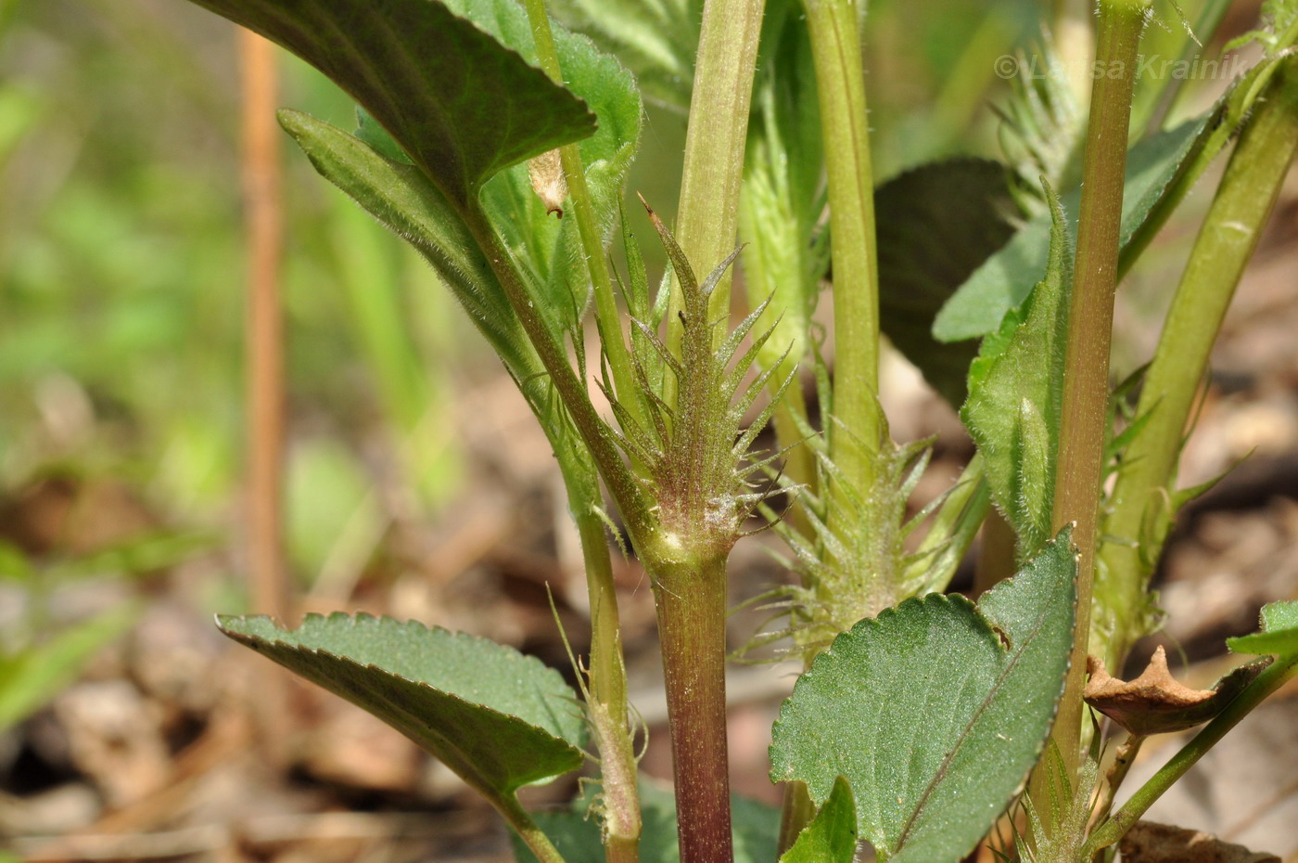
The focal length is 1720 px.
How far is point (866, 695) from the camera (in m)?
0.13
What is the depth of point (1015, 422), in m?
0.13
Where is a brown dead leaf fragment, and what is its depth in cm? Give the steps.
Pixel: (1161, 696)
Opposite edges: (1086, 698), (1252, 681)
Size in pixels = √((1252 - 1086)² + (698 - 681)²) = 167 px
True size ≈ 1.2 cm
Distance = focal length × true size / size in pixels = 1720 × 1.2 / 167 = 12.4 cm
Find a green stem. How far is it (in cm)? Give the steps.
Pixel: (564, 379)
Opposite edges: (470, 204), (649, 532)
Size in pixels = √((649 - 470)² + (532 - 204)²) = 374 px
True size ≈ 2.7 cm
Distance = focal length × true size / size in pixels = 1720 × 2.7 / 374 = 12.4 cm
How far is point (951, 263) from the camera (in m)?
0.17
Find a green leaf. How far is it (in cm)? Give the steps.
Pixel: (1025, 396)
Opposite edges: (1021, 558), (1049, 188)
Size in pixels = √((1049 - 1021)² + (558 - 188)²) = 371 px
True size ≈ 2.8 cm
Distance = focal length × true size / size in pixels = 1720 × 2.8 / 371 = 13.0 cm
